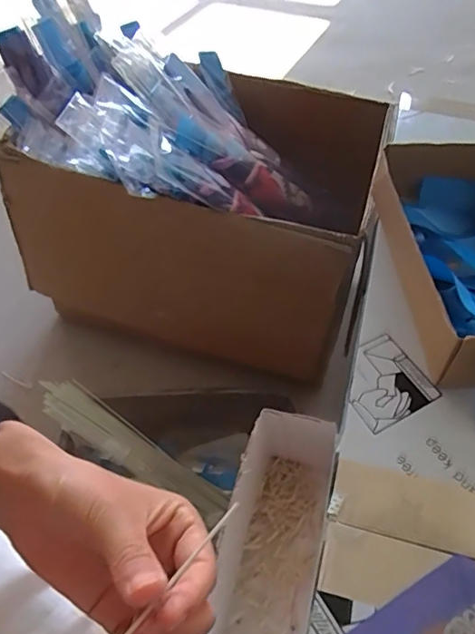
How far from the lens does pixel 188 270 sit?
908 mm

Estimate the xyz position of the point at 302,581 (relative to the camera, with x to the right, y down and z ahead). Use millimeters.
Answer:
(64, 260, 511)

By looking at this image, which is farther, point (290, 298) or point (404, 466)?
point (290, 298)

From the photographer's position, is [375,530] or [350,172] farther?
[350,172]

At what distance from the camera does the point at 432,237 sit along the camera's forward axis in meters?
0.667

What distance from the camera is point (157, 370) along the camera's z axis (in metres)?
1.033

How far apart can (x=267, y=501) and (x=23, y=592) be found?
0.861ft

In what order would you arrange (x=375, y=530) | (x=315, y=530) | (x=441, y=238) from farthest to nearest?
(x=441, y=238)
(x=315, y=530)
(x=375, y=530)

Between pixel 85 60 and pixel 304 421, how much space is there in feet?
2.674

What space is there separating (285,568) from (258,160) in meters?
0.636

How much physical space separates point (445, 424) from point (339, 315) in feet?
1.417

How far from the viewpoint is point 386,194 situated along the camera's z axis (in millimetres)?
651

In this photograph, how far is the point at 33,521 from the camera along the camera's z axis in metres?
0.271

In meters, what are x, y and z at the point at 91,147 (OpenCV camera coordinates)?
(-0.223, -0.258, 0.827)

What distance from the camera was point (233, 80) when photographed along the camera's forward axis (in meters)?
1.101

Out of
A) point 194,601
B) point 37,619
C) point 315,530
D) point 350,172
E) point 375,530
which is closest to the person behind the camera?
point 194,601

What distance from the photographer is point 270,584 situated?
0.509 m

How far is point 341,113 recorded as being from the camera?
1.057 m

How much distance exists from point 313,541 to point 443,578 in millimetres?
155

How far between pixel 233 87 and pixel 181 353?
21.74 inches

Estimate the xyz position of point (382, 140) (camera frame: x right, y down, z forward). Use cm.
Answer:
(26.5, -32.1, 96.7)

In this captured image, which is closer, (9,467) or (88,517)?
(88,517)

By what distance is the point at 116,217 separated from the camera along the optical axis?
88.6 centimetres
